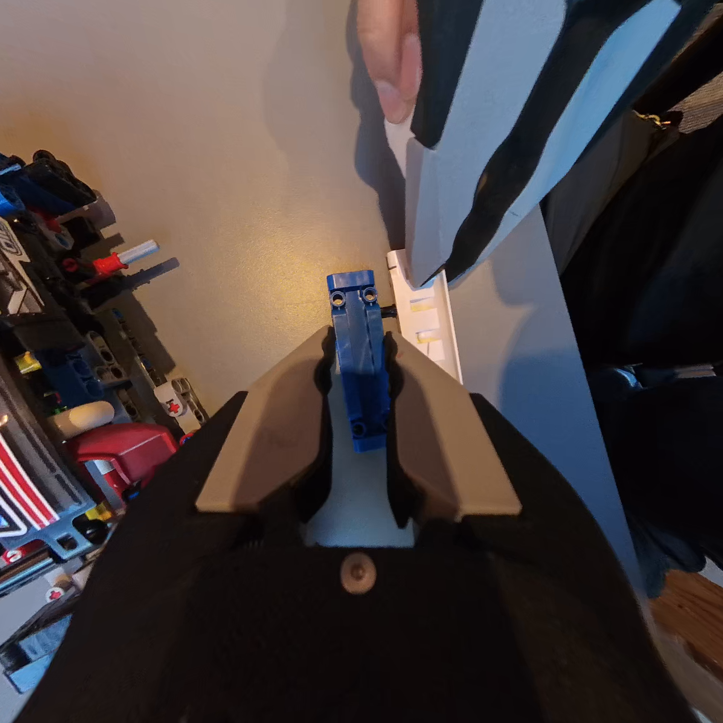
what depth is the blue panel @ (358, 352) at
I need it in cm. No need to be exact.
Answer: The blue panel @ (358, 352) sits about 15 centimeters away.
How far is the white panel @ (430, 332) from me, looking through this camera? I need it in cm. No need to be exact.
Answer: Maybe 16 centimeters.
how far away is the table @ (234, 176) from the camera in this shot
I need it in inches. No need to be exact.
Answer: Its depth is about 6 inches.
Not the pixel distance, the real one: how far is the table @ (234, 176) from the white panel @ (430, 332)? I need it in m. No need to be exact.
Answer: I get 0.12 meters.
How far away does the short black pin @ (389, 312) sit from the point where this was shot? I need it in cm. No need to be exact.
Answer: Somewhere near 16 centimeters.
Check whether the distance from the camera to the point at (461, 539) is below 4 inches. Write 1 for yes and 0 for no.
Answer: 1
